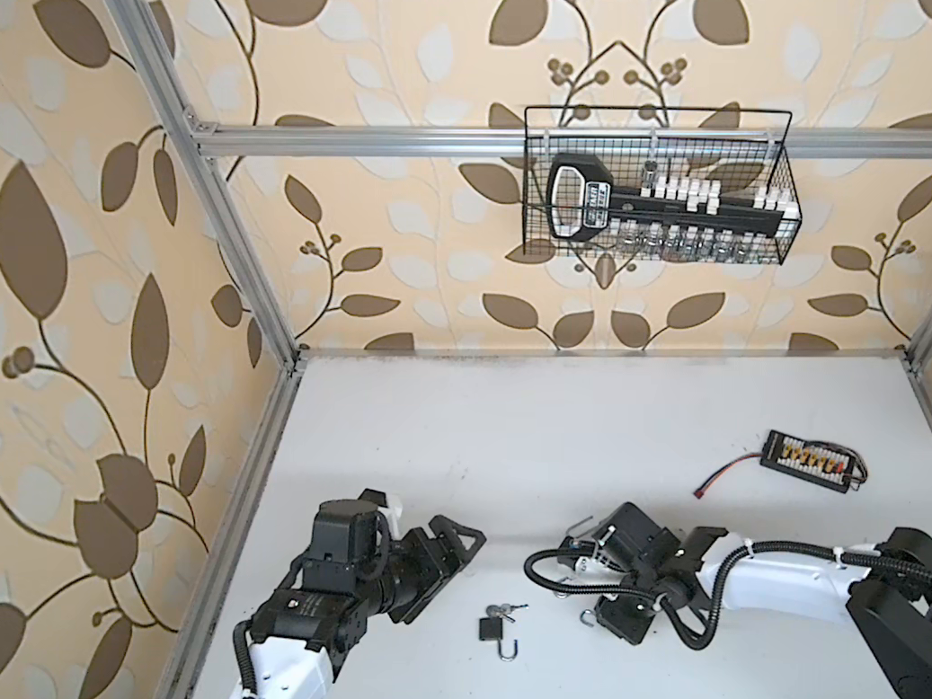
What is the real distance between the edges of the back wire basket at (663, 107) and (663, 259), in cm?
21.9
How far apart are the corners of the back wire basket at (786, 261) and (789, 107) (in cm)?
20.3
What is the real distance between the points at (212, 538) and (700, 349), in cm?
90.3
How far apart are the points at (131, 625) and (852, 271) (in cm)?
119.4
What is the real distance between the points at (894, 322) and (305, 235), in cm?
104.5
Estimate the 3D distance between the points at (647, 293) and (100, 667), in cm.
94.6
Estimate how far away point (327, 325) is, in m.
1.223
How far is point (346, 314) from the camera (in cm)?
120.3
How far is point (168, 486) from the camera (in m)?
0.926
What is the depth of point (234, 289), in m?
1.110
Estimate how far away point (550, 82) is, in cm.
89.1
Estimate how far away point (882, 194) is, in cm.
102.1
